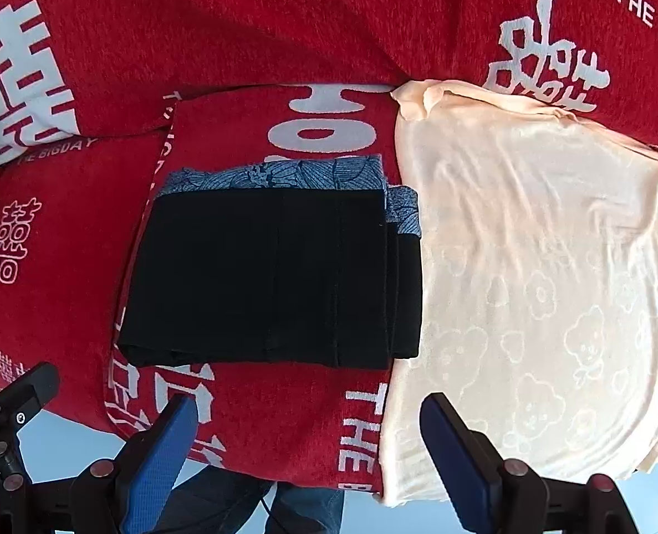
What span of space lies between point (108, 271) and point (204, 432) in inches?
10.19

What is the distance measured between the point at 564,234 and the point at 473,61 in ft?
0.778

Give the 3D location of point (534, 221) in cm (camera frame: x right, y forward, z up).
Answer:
(24.0, 34.3, 5.9)

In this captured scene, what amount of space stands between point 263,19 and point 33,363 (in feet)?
1.943

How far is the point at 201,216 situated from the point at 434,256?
0.237 metres

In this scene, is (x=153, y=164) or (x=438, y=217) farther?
(x=153, y=164)

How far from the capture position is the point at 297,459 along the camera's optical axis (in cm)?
31.3

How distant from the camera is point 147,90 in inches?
17.02

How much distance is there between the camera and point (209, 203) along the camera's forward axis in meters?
0.318

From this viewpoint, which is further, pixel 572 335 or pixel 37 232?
pixel 37 232

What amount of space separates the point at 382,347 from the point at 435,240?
14.3cm

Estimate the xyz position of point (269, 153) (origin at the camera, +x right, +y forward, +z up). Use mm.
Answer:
(-73, 414, 147)

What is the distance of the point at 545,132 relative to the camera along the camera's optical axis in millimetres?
388

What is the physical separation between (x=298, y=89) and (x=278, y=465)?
482 mm

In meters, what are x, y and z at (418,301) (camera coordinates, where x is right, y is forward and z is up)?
(0.079, 0.292, -0.029)

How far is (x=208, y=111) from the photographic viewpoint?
450 mm

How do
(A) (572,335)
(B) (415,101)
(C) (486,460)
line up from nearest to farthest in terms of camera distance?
(C) (486,460) < (A) (572,335) < (B) (415,101)

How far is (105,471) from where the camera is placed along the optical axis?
0.214 feet

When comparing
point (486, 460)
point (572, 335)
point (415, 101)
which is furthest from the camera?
point (415, 101)

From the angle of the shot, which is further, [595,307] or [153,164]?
[153,164]

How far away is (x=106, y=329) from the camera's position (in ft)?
1.237

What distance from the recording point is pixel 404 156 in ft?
1.263

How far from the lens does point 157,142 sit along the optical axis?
1.573 feet
